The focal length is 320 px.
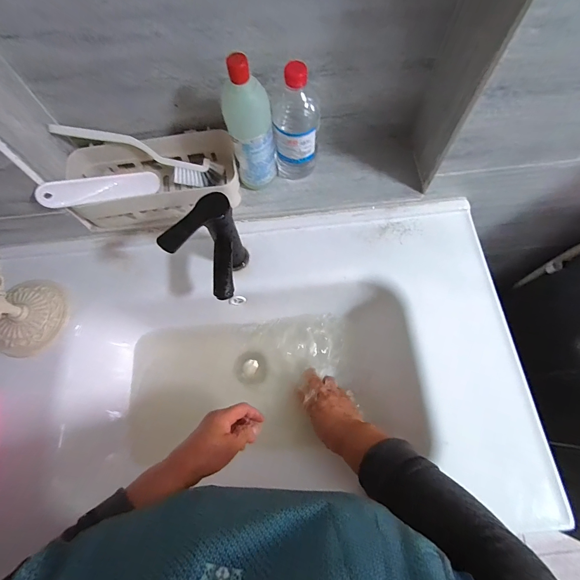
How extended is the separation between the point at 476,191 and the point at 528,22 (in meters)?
0.27

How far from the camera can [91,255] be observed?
55.2 cm

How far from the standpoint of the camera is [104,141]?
0.52 m

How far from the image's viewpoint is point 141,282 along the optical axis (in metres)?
0.57

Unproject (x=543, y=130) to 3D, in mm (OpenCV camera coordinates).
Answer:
(335, -211, 428)

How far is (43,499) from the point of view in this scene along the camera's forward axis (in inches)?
17.97

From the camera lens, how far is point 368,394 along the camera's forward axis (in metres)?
0.55

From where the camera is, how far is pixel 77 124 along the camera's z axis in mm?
495

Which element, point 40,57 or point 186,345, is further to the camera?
point 186,345

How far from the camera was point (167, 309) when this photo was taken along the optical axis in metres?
0.60

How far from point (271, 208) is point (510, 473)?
1.746 ft

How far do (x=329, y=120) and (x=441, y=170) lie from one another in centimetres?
19.9

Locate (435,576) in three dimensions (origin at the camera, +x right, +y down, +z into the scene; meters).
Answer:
(0.089, 0.176, 0.199)

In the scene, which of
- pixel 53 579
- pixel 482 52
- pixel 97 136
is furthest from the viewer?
pixel 97 136

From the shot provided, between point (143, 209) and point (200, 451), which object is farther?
point (143, 209)

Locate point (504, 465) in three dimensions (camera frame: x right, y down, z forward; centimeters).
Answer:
(30.8, 25.2, 46.6)

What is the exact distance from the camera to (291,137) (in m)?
0.46

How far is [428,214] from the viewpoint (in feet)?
1.79

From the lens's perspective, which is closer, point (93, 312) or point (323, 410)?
point (323, 410)

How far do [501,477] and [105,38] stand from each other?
78.5 centimetres

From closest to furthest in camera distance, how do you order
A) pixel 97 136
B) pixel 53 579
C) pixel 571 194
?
pixel 53 579 < pixel 97 136 < pixel 571 194

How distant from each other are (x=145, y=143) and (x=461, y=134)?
0.47 metres

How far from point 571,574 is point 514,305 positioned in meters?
0.82
